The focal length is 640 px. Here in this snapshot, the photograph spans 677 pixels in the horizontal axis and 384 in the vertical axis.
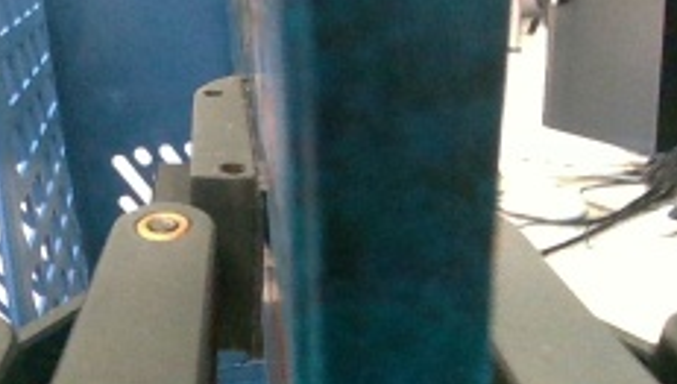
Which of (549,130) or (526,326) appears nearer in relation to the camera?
(526,326)

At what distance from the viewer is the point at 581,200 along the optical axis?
1.834 meters

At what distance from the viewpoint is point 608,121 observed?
6.232 ft

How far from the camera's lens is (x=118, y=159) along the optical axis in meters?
0.268

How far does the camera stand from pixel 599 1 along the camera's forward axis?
71.00 inches

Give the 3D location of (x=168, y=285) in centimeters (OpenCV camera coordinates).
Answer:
(-1.8, 1.0, 6.7)

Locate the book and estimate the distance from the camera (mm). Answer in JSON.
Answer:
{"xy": [397, 142], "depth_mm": 48}

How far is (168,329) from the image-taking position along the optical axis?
0.200 ft

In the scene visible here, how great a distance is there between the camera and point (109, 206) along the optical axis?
0.275 meters

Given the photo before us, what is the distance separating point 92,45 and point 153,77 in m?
0.028

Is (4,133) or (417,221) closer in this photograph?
(417,221)

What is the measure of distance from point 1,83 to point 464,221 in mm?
147

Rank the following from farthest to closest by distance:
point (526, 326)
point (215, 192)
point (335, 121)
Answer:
point (215, 192), point (526, 326), point (335, 121)

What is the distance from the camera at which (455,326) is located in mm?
54

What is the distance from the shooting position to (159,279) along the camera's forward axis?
0.222ft

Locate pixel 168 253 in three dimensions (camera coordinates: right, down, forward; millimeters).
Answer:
(-20, 7, 72)

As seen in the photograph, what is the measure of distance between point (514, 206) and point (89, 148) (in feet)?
5.493

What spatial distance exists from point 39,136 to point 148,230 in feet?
0.461
